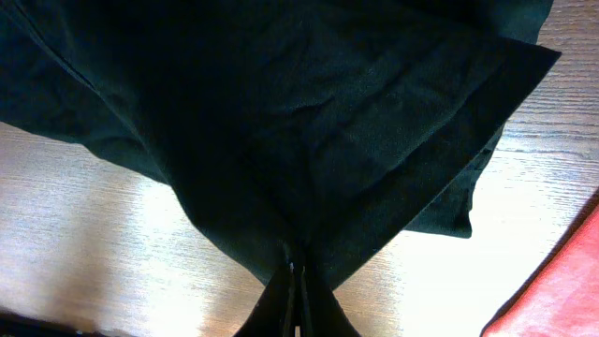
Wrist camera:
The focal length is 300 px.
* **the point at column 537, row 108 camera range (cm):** 18
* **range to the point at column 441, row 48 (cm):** 17
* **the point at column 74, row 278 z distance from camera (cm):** 36
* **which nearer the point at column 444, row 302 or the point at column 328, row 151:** point at column 328, row 151
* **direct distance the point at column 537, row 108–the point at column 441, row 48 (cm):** 7
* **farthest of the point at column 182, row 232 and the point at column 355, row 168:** point at column 182, row 232
